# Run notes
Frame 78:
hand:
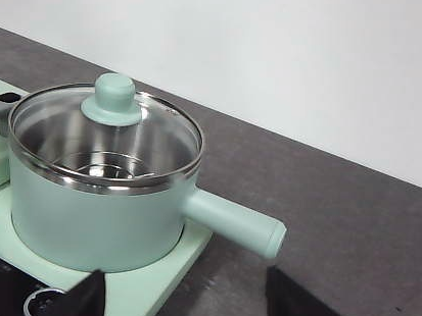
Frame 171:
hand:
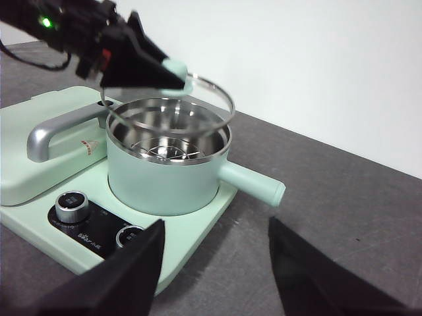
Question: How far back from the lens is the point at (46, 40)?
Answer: 11.2 inches

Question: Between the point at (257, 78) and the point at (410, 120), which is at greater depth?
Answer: the point at (257, 78)

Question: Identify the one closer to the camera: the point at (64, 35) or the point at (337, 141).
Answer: the point at (64, 35)

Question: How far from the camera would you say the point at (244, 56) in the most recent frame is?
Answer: 28.8 inches

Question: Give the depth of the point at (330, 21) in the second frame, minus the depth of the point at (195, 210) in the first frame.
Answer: 10.2 inches

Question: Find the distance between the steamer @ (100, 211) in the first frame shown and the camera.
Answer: 12.7 inches

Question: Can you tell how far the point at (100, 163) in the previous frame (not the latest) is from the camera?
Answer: 16.2 inches

